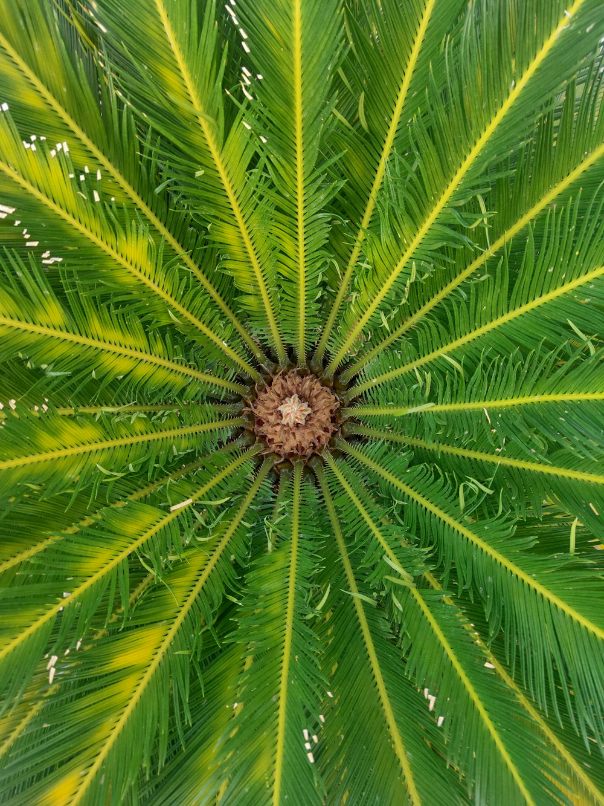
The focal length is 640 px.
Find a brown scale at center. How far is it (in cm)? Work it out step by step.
Pixel: (295, 414)
Edges: (250, 403), (337, 426)
Size in the image = √((337 - 250)² + (426 - 403)²) = 90 px
Actual size ≈ 12.0 cm
Depth = focal length × actual size / size in the image = 640 × 12.0 / 90 = 85.3 cm
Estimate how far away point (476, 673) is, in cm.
61.7
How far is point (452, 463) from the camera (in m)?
0.733
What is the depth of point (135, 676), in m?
0.616
